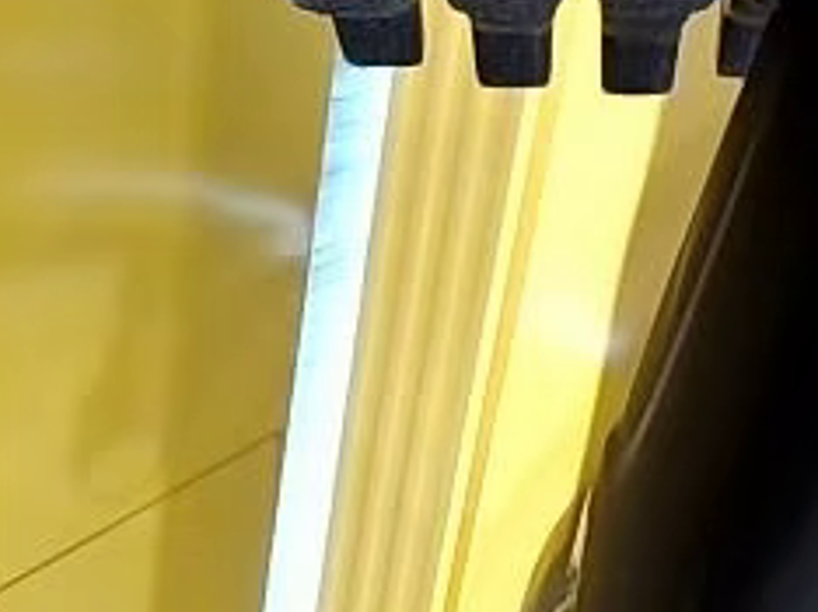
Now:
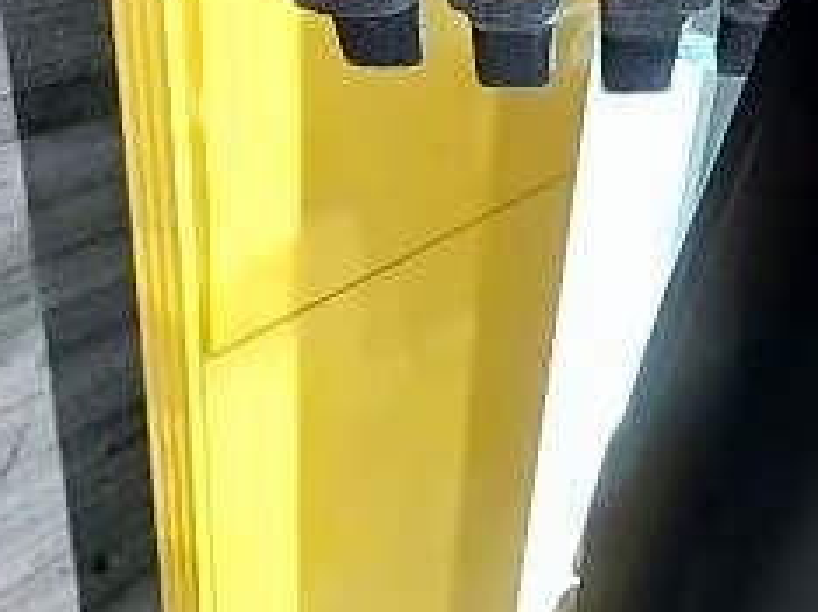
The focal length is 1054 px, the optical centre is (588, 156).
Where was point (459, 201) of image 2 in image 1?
[128, 484]
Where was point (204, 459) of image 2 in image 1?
out of view
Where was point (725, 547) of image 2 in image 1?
on the gripper
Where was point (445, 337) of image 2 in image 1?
out of view
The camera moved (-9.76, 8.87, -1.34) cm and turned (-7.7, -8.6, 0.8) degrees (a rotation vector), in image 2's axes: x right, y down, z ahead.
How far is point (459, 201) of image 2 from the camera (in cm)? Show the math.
Same point in image 1: (128, 484)
Lens distortion: small
Without the rotation = (128, 484) rotated by (7.7, 8.6, -0.8) degrees = (320, 326)
Shift in x = 320 - 459 = -139 px
Pixels from centre = 320 - 588 = -268 px
Depth = (focal length * move right - pixels from centre * move ahead) / shift = (1054 * (-9.76) - (-268) * (-1.34)) / (-139) = (-10287.04 - 359.12) / (-139) = -10646.16 / (-139) = 76.6 cm
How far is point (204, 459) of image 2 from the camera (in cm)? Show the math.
Same point in image 1: out of view, so can't triangulate
Depth by eye ≈ 64.2 cm
